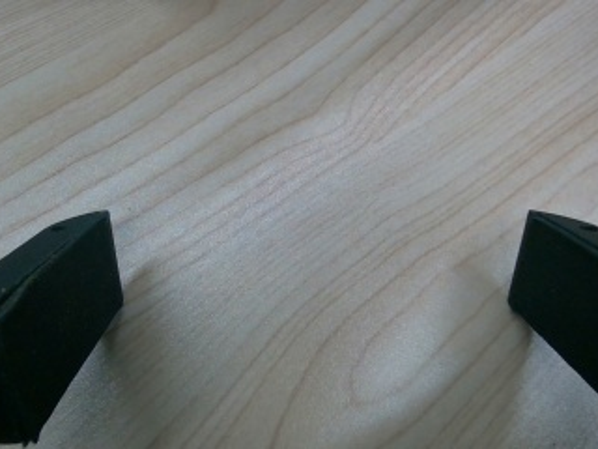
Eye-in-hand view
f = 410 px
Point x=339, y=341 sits 0.12 m from the camera.
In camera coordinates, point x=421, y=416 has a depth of 0.12 m.
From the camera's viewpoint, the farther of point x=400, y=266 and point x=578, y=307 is point x=400, y=266.
